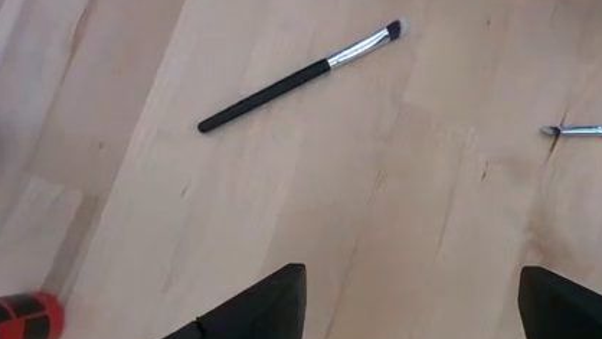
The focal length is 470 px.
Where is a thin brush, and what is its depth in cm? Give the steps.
Location: (395, 31)
Edge pixels: (199, 131), (405, 25)
Size in pixels = √((405 - 199)² + (131 - 25)²) = 232 px
True size ≈ 13.6 cm
Distance from the camera = focal length × true size / size in pixels = 470 × 13.6 / 232 = 27.6 cm
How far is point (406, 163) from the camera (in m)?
0.278
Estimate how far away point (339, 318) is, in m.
0.267
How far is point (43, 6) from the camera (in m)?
0.267
